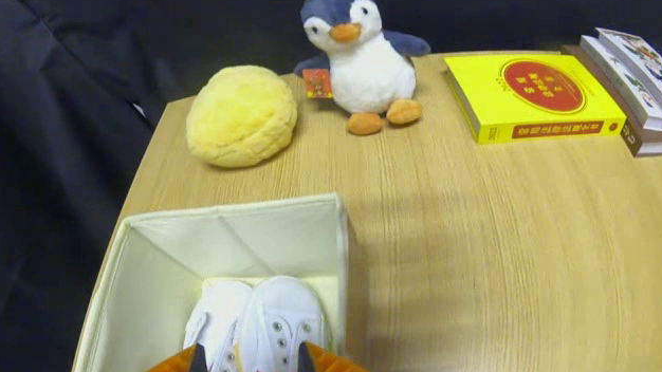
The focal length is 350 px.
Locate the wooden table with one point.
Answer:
(510, 270)

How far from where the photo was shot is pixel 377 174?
0.443m

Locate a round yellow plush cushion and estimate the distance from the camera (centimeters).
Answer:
[242,116], 41.5 centimeters

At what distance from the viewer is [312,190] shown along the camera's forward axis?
446mm

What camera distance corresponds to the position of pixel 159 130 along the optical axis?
631 millimetres

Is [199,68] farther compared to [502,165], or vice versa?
[199,68]

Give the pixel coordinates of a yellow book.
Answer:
(531, 95)

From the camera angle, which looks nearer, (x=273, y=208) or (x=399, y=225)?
(x=273, y=208)

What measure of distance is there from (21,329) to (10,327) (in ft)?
0.115

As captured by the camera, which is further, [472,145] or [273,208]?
[472,145]

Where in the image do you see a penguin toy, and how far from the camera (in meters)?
(364,63), 0.425 meters

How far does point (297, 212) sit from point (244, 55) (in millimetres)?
655

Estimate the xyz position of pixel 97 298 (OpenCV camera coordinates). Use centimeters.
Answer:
(-17.5, 10.0, 21.0)

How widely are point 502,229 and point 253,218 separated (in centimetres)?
28.0

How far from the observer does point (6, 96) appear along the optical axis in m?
0.545

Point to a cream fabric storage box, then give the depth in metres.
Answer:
[235, 212], 0.243 metres

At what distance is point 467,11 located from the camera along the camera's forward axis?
554 mm

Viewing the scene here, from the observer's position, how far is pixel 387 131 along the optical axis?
487 millimetres

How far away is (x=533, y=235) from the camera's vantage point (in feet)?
1.137

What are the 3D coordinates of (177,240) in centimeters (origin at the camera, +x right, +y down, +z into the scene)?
(-13.4, 5.5, 27.9)

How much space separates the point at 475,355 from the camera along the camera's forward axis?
28.0 cm

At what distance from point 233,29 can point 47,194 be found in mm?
673
